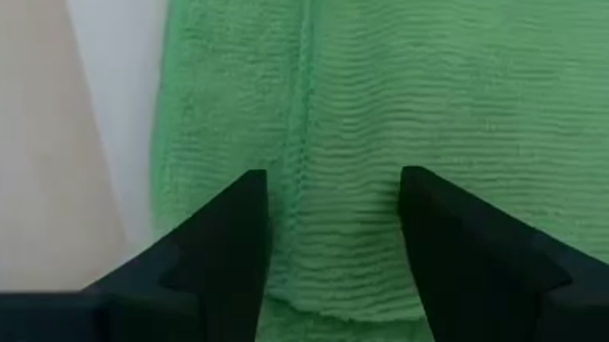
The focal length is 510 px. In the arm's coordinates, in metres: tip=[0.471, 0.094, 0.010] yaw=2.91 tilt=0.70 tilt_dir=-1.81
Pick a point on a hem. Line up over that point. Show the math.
Hem: pixel (326, 285)
Where the gripper would land: (331, 192)
Gap right in the image ≈ -0.002 m
Gap up in the image ≈ -0.019 m
Image right, in the arm's axes = (cos(yaw), sin(yaw)) = (cos(2.91), sin(2.91)) = (-0.973, 0.230)
Image up, in the arm's axes = (-sin(yaw), cos(yaw)) = (-0.230, -0.973)
Move = gap right × image right + gap up × image up = -0.002 × (-0.973, 0.230) + (-0.019) × (-0.230, -0.973) = (0.006, 0.018) m
Target = tip + move = (0.471, 0.094) + (0.006, 0.018) = (0.477, 0.112) m
Distance to move = √(0.006² + 0.018²) = 0.019 m
Lined up to begin with (within 0.02 m)? 0.019 < 0.02, so yes
